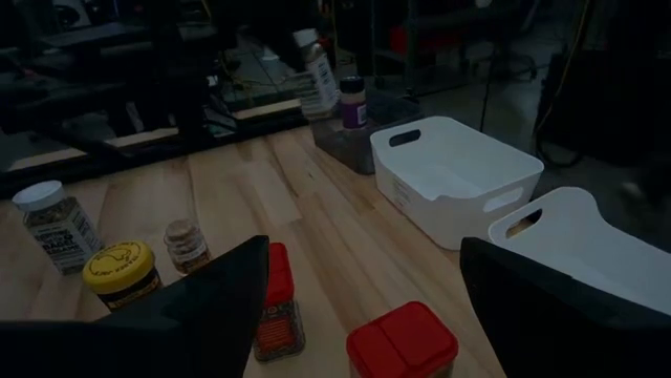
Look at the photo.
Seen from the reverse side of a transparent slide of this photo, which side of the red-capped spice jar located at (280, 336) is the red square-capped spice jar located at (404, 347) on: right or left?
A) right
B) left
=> B
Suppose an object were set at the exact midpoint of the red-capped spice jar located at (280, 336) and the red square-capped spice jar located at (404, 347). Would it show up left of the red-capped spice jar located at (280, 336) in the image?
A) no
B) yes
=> A
